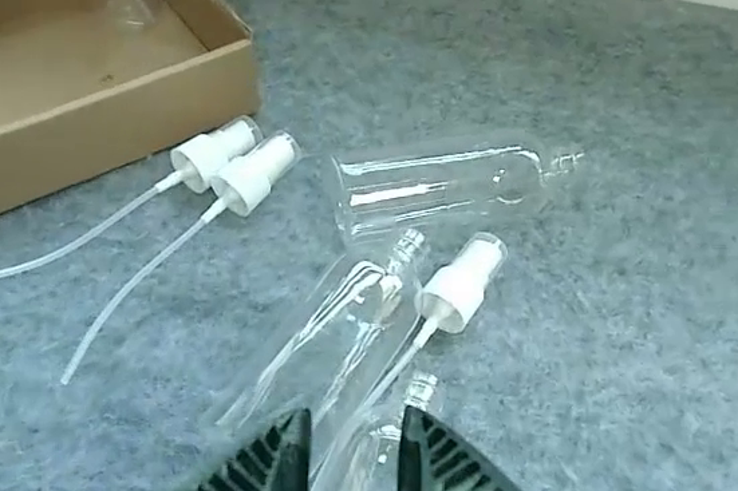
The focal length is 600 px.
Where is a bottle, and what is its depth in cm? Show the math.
Position in the image: (490, 179)
Endpoints: (334, 198), (574, 171)
Span in pixels = √((574 − 334)² + (198 − 171)²) = 242 px
Actual span ≈ 11.8 cm
Distance from the camera = focal length × actual span ÷ span in pixels = 600 × 11.8 ÷ 242 = 29.3 cm
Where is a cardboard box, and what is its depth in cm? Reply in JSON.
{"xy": [40, 95], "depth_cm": 32.2}
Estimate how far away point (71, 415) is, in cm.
22.7
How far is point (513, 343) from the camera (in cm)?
24.4
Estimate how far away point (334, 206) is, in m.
0.28
